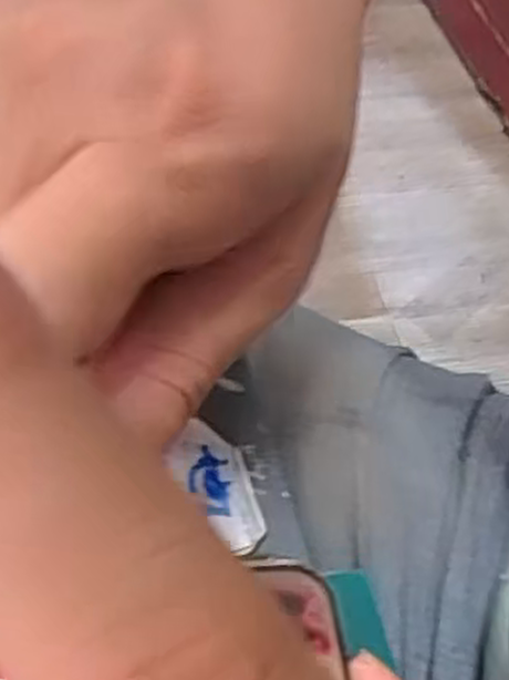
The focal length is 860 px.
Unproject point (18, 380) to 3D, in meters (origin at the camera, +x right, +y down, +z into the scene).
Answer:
(-0.018, 0.003, 0.063)

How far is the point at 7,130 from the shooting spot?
0.14 meters

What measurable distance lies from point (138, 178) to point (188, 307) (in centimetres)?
3.1

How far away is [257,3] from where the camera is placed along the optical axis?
6.57 inches

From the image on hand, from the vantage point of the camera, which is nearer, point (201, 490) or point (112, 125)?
point (112, 125)

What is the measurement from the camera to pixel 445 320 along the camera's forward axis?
1.23 metres

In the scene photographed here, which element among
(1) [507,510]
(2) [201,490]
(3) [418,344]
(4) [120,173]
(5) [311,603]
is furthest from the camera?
(3) [418,344]

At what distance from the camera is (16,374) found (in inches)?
2.48

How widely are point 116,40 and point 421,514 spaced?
36.4 centimetres

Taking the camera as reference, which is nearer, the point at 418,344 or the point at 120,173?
the point at 120,173

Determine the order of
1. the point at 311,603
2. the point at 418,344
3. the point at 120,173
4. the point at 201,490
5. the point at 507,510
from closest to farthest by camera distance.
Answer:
the point at 120,173
the point at 311,603
the point at 201,490
the point at 507,510
the point at 418,344

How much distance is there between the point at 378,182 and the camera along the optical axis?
1348 millimetres

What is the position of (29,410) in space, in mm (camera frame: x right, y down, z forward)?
(-17, 5, 62)

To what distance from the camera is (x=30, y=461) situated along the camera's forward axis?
0.201 ft

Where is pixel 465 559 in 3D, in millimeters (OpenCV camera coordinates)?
(103, 110, 448)

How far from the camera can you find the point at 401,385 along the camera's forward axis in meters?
0.50

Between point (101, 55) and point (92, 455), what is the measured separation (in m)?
0.09

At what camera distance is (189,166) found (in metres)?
0.14

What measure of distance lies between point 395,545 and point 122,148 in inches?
14.24

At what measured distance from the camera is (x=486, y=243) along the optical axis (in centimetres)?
130.6

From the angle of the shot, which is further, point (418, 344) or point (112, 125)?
point (418, 344)

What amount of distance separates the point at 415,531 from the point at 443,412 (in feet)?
0.23

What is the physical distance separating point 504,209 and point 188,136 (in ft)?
4.22
